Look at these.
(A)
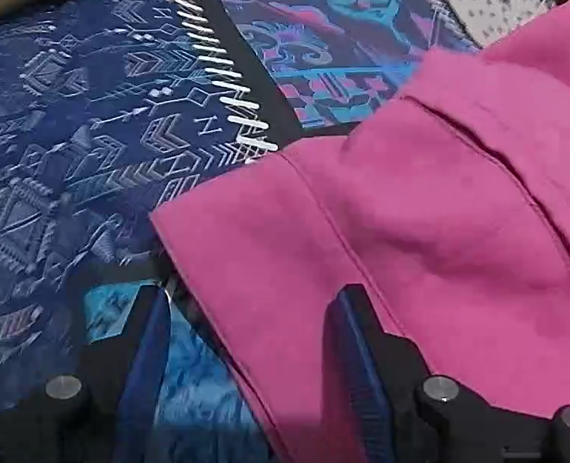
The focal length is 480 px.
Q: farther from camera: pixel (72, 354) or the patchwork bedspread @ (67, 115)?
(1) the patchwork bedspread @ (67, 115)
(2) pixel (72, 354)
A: (1)
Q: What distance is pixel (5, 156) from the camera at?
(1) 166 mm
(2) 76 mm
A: (1)
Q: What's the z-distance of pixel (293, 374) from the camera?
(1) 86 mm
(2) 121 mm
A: (2)
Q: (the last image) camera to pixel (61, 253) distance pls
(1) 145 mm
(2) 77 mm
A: (1)
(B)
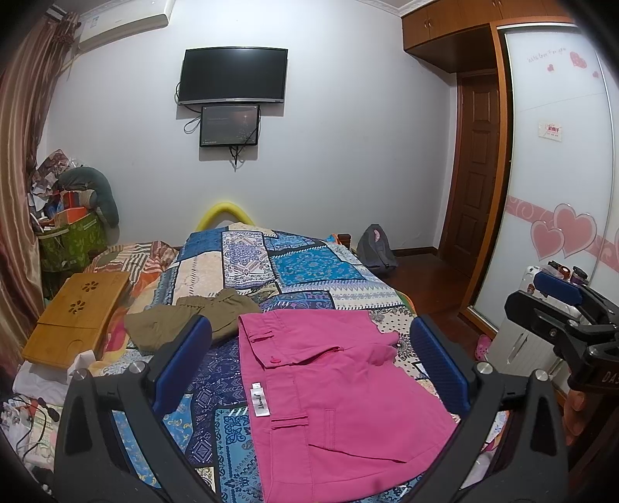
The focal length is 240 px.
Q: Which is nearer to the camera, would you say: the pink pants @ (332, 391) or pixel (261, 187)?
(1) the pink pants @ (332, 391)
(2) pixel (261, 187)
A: (1)
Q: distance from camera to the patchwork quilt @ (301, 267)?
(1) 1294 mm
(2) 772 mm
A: (2)
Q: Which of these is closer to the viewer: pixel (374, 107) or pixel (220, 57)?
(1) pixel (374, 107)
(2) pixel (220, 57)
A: (2)
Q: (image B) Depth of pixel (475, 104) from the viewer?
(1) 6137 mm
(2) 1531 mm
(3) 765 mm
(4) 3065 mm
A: (2)
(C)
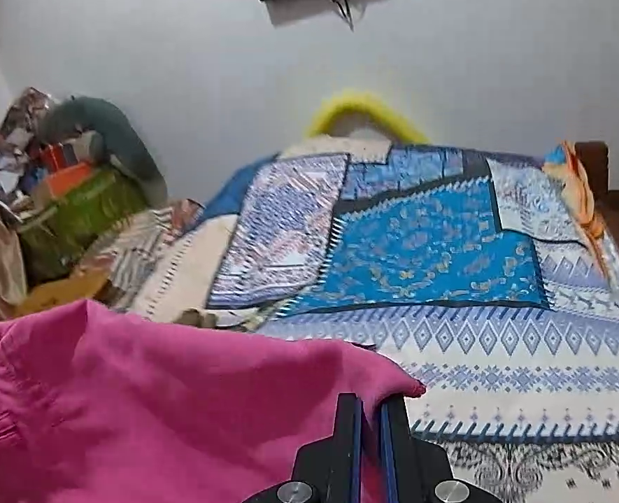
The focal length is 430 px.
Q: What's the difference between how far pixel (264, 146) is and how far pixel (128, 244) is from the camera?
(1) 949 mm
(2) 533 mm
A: (2)
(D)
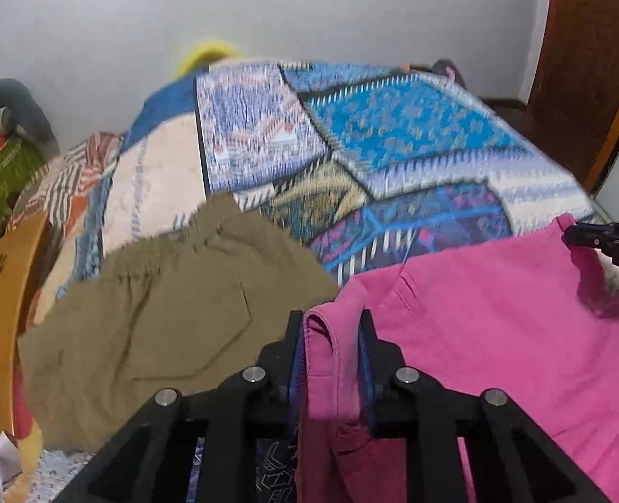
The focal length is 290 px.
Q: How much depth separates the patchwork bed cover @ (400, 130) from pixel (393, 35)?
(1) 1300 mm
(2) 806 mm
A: (2)
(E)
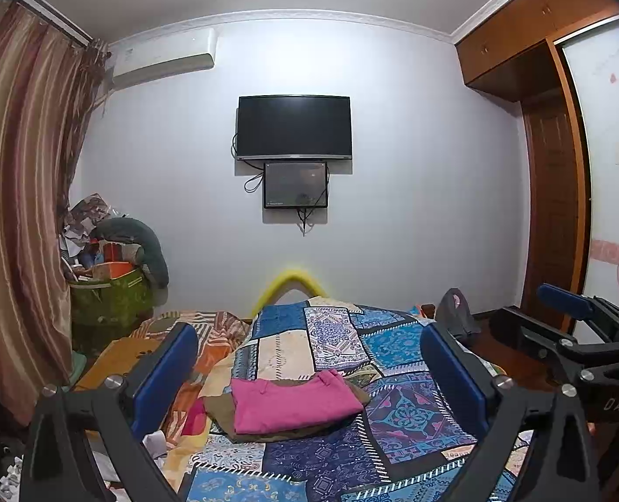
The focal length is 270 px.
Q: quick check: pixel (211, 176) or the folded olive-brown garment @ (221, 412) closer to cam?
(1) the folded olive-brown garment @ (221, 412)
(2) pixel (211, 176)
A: (1)
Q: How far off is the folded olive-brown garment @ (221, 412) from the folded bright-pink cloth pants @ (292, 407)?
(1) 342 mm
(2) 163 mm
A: (2)
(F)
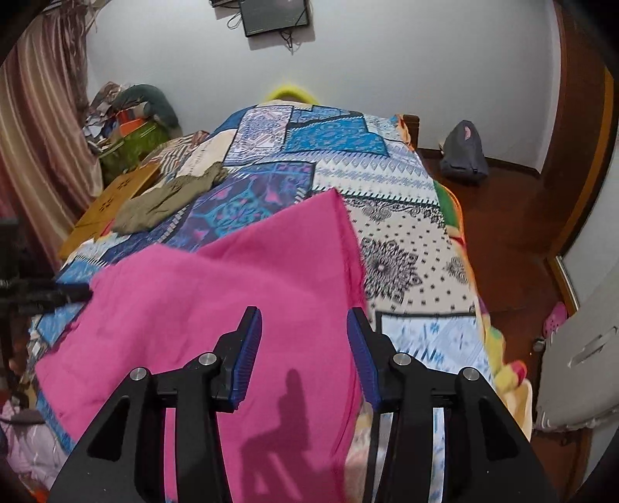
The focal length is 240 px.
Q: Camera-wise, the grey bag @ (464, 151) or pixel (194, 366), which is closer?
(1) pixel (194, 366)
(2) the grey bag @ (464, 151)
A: (1)
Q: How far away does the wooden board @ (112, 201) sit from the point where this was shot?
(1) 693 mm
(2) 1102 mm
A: (1)
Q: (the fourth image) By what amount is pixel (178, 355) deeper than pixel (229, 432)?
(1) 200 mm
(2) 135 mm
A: (2)
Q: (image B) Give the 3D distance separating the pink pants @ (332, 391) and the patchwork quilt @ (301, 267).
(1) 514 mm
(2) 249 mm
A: (1)
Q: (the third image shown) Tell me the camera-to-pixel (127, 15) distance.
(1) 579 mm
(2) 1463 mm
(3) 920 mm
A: (2)
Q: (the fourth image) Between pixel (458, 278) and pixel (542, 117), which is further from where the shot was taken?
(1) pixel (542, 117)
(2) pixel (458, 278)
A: (1)
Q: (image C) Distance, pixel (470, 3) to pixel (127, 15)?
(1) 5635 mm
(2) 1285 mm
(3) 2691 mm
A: (2)
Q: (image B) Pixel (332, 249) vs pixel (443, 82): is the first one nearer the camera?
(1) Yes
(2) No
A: (1)
